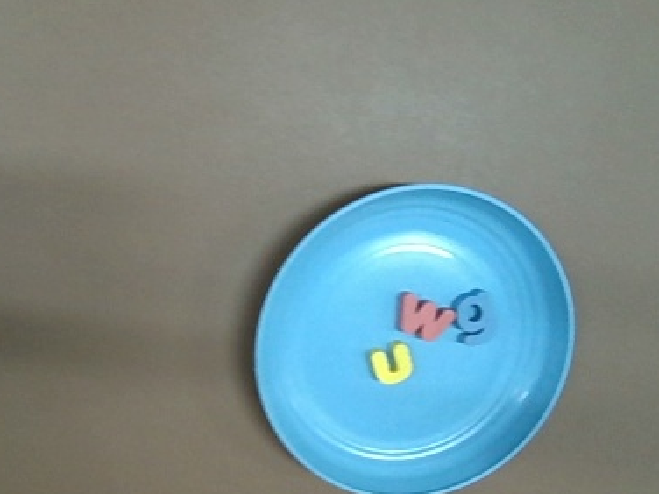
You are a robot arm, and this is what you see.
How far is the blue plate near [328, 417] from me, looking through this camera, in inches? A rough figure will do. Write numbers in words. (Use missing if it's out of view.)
sixteen inches
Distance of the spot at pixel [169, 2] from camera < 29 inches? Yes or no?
yes
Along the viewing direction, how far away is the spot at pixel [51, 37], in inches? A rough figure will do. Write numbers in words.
fourteen inches
